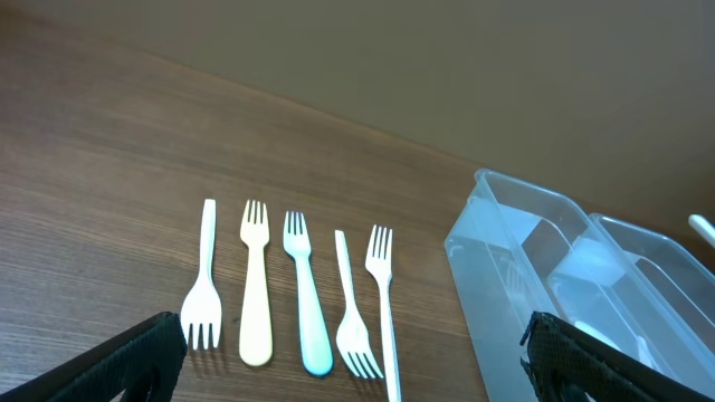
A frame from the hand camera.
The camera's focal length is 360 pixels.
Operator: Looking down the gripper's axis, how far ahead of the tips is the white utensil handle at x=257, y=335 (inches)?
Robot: Around 4.6 inches forward.
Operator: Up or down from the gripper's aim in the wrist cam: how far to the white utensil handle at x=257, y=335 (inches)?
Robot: Target offset 4.9 inches down.
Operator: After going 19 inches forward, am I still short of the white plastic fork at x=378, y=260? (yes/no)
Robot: No
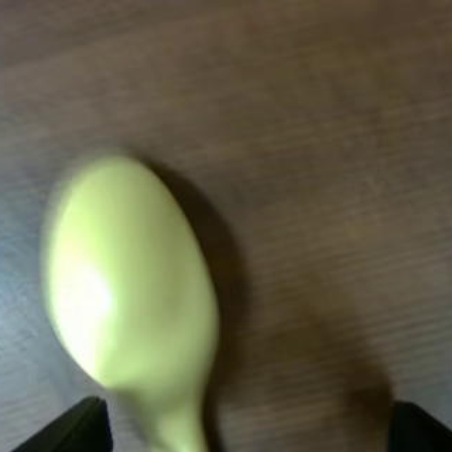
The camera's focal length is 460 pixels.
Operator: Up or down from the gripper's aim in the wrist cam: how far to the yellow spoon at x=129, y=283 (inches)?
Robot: Target offset 1.1 inches up.
